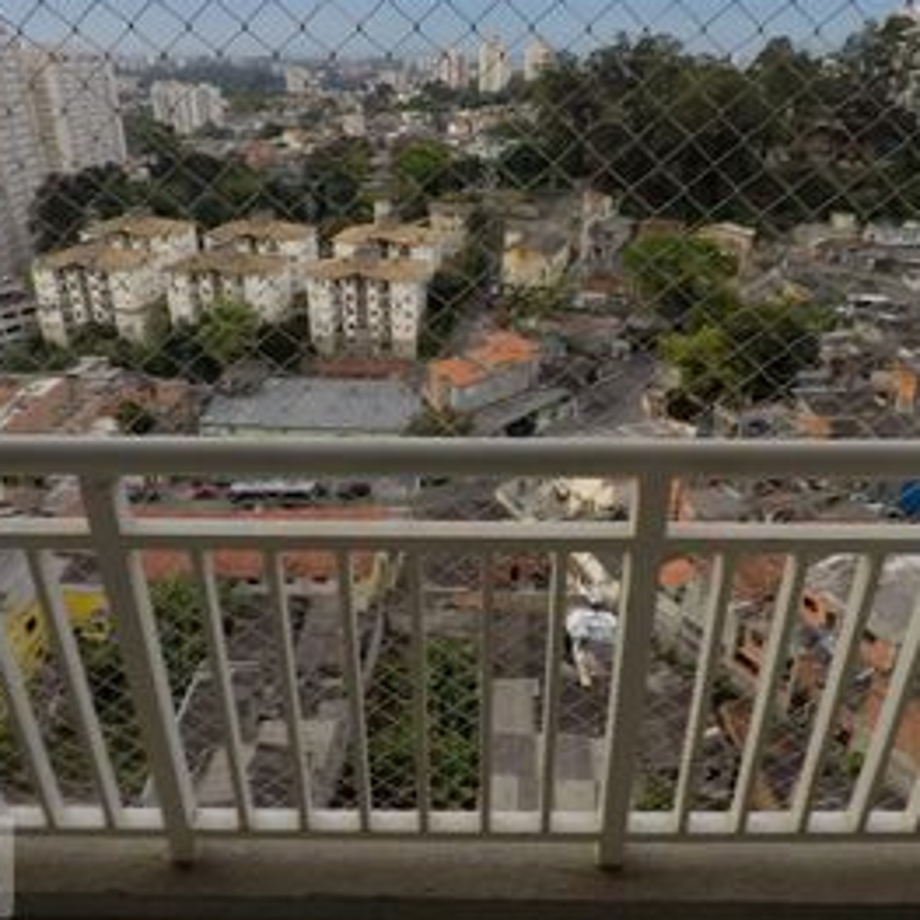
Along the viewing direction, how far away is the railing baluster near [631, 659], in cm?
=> 223.7cm
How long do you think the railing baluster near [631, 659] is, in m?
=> 0.821m
